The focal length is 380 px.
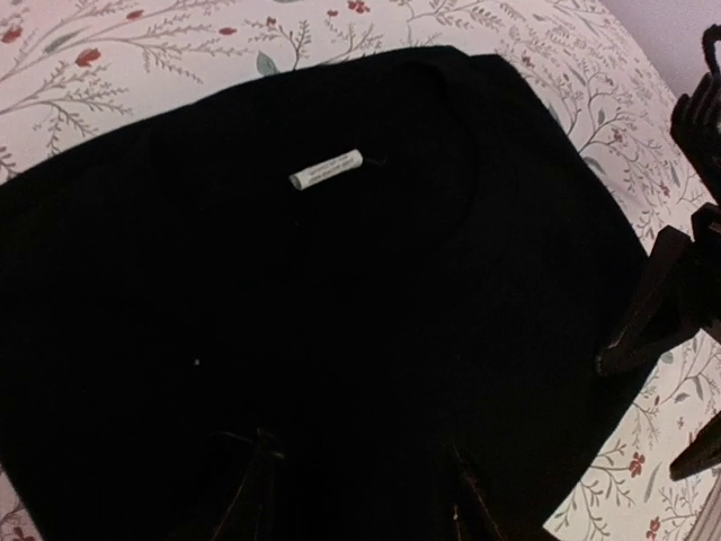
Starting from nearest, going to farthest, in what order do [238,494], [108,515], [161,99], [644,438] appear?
[238,494], [108,515], [161,99], [644,438]

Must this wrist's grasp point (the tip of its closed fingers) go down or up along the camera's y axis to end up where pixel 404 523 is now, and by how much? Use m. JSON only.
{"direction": "down", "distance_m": 0.044}

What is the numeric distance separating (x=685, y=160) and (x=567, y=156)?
288mm

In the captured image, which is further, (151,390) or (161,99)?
(161,99)

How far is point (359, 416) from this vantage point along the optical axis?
12.8 cm

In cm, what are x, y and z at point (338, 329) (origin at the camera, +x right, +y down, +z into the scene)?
(-0.7, 2.3, 13.5)

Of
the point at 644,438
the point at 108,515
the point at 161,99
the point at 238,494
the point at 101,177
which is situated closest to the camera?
the point at 238,494

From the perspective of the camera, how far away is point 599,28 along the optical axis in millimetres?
364

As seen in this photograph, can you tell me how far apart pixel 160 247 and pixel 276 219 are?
1.72 inches

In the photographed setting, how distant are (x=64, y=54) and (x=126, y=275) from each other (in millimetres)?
150

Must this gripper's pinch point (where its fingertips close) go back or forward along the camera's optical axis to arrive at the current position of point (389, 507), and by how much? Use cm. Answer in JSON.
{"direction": "forward", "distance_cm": 2.7}

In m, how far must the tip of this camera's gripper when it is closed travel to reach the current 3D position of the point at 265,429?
0.04

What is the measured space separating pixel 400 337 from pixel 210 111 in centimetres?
12.2

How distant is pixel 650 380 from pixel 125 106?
34.7 cm

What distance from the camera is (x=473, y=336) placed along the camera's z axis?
152mm

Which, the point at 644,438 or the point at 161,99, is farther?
the point at 644,438

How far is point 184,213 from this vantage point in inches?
4.99

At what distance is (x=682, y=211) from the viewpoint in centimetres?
28.1

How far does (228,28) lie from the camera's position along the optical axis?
0.594 ft

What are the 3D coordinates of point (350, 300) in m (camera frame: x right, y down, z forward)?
(-0.002, 0.013, 0.140)

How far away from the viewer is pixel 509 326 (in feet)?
0.53

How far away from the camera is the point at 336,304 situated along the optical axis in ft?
0.45

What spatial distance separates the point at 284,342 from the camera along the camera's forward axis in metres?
0.13

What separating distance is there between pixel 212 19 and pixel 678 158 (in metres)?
0.47

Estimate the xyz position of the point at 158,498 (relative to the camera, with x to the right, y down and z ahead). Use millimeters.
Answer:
(-66, 77, 99)

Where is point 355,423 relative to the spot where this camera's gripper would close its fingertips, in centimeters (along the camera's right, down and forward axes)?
(-0.1, 0.3, 3.3)
